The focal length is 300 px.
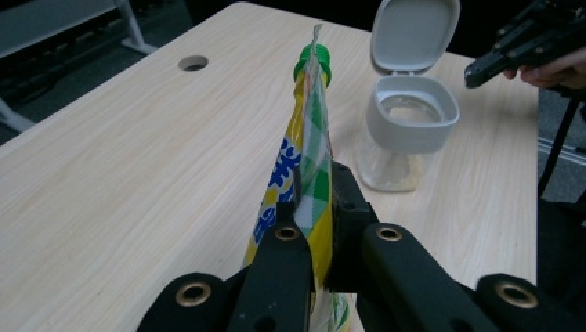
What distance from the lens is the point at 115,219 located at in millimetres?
311

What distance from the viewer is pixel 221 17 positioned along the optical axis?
60.9 cm

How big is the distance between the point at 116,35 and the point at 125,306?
82.95 inches

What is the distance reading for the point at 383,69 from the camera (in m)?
0.31

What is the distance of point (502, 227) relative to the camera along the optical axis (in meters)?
0.31

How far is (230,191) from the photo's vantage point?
1.098 ft

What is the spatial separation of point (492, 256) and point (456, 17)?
9.00 inches

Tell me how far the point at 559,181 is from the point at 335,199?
1.46 m

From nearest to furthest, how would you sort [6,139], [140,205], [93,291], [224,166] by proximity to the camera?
[93,291], [140,205], [224,166], [6,139]

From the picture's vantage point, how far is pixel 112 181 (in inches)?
13.47

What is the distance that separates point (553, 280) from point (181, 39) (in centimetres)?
67.3

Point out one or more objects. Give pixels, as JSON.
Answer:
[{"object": "green cap", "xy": [324, 56]}]

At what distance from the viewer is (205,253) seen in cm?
28.8

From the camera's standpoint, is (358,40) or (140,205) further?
(358,40)

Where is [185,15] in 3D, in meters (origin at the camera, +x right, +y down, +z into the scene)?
(-0.729, -1.023, 2.031)

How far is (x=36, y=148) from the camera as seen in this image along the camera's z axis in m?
0.37

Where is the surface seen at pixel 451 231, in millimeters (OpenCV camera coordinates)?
(162, 67, 306)

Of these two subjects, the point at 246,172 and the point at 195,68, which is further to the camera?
the point at 195,68
